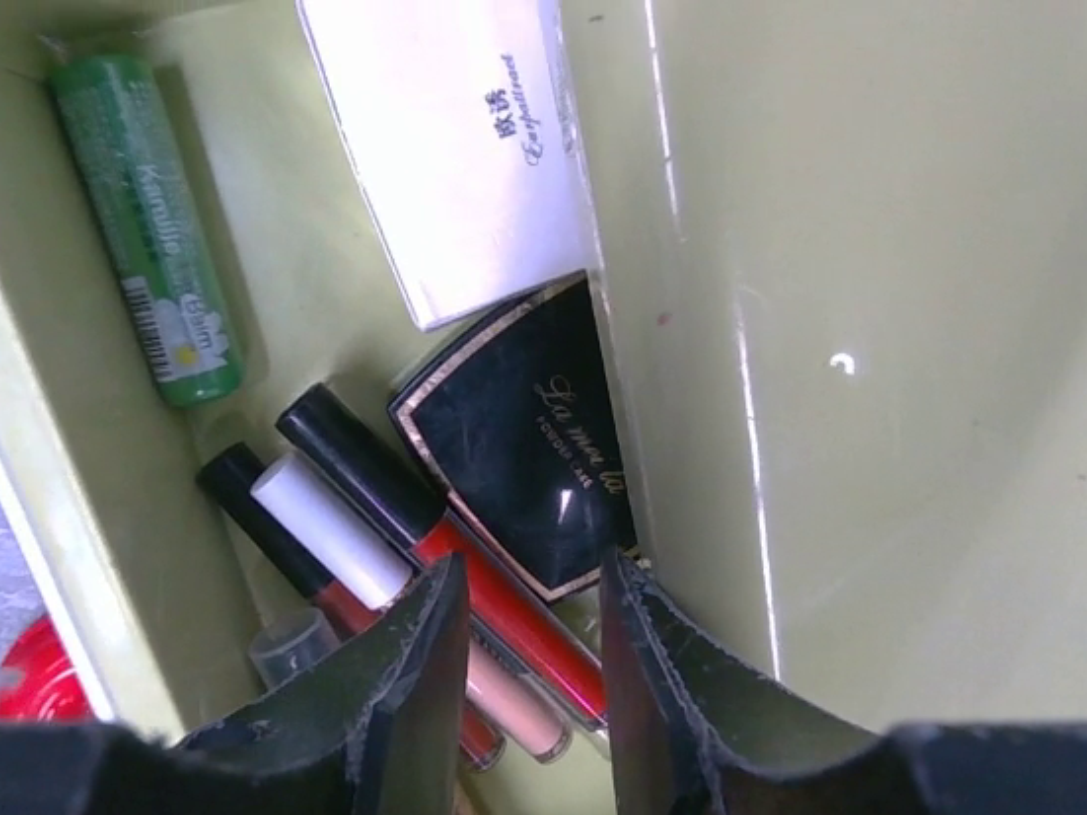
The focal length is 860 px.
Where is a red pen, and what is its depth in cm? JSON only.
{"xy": [358, 462], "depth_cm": 17.8}
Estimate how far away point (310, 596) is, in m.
0.20
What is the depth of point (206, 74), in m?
0.18
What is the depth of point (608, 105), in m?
0.15
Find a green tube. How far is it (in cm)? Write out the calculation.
Position in the image: (113, 113)
Endpoints: (93, 55), (208, 400)
Span in pixels = √((208 - 93)² + (400 - 55)²) = 364 px
Real span ≈ 6.8 cm
Depth = focal length · real span / span in pixels = 860 · 6.8 / 364 = 16.1 cm
